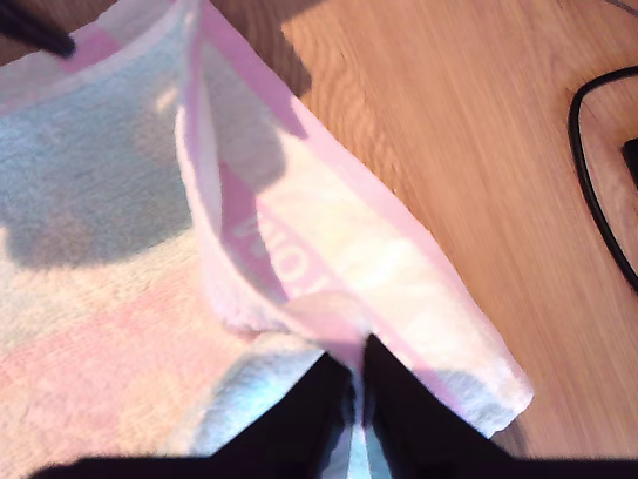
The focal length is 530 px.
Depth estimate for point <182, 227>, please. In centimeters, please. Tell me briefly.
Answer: The photo places point <182, 227> at a depth of 19.7 cm.
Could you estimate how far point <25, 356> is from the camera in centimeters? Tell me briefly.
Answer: From the lens, point <25, 356> is about 18.1 cm away.
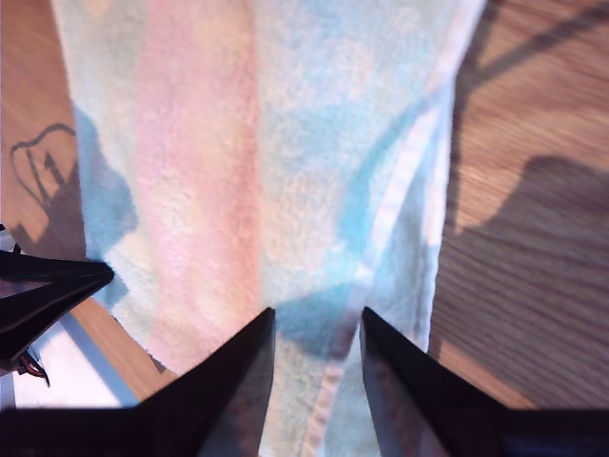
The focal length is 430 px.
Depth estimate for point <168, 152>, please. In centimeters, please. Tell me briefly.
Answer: The photo places point <168, 152> at a depth of 20.3 cm.
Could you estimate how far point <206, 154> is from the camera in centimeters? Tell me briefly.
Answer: From the lens, point <206, 154> is about 18.6 cm away.
